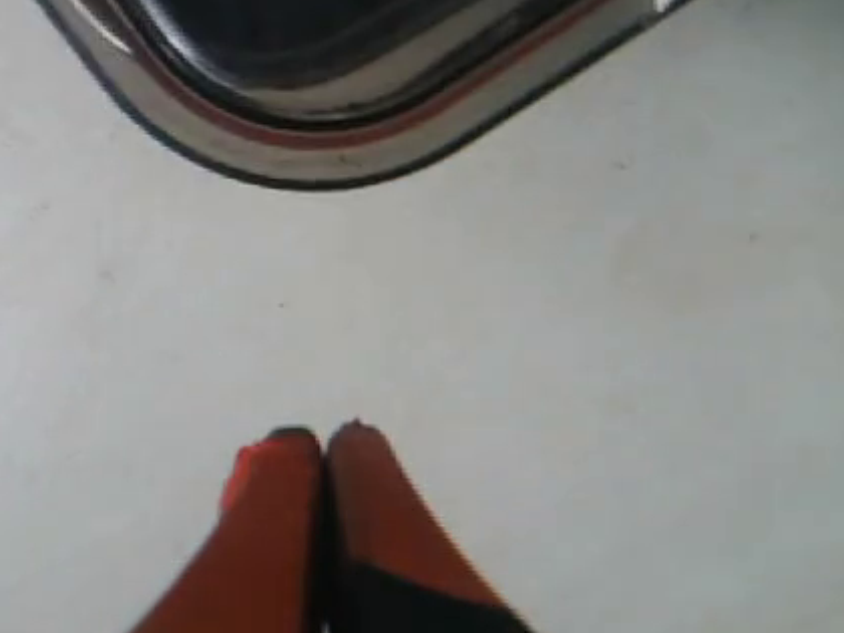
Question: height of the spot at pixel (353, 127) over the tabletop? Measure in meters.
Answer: 0.073

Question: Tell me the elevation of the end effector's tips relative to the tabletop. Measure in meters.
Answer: 0.123

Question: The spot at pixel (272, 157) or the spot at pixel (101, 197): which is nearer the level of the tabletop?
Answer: spot at pixel (101, 197)

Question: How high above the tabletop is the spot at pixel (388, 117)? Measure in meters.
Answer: 0.073

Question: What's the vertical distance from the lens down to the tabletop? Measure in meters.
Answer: 0.230

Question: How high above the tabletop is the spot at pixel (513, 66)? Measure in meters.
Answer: 0.073

